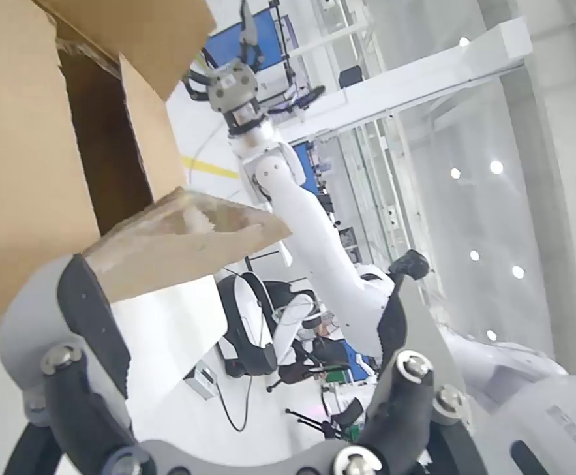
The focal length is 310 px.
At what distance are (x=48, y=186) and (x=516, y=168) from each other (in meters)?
6.850

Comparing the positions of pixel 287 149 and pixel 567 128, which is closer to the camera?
pixel 287 149

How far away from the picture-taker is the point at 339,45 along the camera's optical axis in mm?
5972

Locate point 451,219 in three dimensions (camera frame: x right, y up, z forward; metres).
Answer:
(3.225, 0.343, 6.644)

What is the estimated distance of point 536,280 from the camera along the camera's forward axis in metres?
5.838

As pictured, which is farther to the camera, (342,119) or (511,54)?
(342,119)

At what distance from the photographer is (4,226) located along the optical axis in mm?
143

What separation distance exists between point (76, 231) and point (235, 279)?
6.365 ft

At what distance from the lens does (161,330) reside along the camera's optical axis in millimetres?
522

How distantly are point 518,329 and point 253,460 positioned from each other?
19.935ft

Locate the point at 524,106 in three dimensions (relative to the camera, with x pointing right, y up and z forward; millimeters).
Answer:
(3617, 2003, 5153)

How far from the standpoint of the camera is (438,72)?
516.4 cm

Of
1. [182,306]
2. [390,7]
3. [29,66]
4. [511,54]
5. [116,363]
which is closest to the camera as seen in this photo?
[116,363]

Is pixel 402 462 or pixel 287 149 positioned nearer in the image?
pixel 402 462

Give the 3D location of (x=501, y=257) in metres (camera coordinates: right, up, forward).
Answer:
(4.039, -0.388, 6.300)

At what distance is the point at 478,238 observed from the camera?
654.4cm

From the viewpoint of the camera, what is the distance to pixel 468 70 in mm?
5007

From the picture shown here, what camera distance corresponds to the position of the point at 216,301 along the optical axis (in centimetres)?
80.0

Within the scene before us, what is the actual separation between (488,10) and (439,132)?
2.023 m

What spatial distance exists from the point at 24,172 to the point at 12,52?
84 mm

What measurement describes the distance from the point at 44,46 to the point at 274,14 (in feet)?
14.989

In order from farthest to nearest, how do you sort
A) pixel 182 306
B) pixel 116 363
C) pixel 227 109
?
pixel 182 306 > pixel 227 109 > pixel 116 363

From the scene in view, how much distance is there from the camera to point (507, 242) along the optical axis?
6.158m
